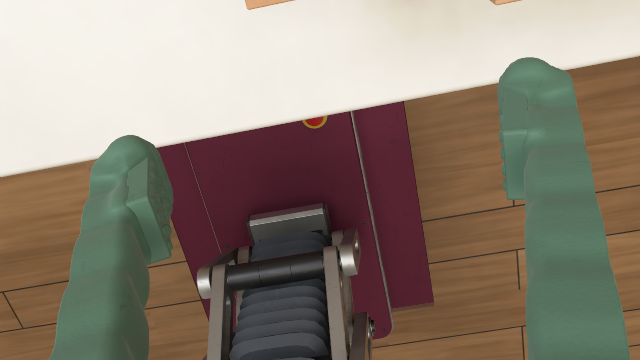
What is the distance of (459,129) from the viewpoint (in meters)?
1.368

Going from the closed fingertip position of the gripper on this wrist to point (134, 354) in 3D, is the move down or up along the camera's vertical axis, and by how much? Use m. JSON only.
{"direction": "down", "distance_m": 0.044}

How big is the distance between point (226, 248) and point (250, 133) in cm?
26.0

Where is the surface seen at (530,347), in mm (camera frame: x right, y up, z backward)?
(29, -23, -81)

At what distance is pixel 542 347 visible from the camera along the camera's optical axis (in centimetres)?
7.7

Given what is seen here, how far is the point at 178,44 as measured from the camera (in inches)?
20.84

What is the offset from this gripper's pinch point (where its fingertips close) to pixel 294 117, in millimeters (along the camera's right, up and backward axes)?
(-26, 46, -387)

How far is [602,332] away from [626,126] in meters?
1.455

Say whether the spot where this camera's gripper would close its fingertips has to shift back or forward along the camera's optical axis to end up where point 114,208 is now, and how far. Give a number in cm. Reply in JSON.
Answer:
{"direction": "back", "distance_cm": 3.5}

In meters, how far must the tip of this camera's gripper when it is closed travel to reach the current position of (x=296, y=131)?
0.920

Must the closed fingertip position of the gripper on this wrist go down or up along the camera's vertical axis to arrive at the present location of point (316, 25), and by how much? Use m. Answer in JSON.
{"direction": "up", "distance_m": 0.123}

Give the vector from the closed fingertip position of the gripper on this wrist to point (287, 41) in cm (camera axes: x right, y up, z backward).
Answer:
(-3.1, 11.1, -35.4)

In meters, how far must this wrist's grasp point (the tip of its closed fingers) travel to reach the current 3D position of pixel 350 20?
0.368

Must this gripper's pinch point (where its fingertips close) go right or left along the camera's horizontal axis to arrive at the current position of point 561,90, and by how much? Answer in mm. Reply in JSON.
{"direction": "right", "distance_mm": 57}

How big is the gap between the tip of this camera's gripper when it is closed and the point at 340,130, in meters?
0.918

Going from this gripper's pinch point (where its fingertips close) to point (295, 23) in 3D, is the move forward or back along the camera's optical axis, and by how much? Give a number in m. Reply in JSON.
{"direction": "forward", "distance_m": 0.347}

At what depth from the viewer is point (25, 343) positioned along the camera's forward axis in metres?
1.686

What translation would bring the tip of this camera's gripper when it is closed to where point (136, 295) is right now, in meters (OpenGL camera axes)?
(-0.038, -0.036, 0.057)

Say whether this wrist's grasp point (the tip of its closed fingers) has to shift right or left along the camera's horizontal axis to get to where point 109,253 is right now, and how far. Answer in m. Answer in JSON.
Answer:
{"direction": "left", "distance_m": 0.045}

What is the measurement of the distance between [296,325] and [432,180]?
0.678m
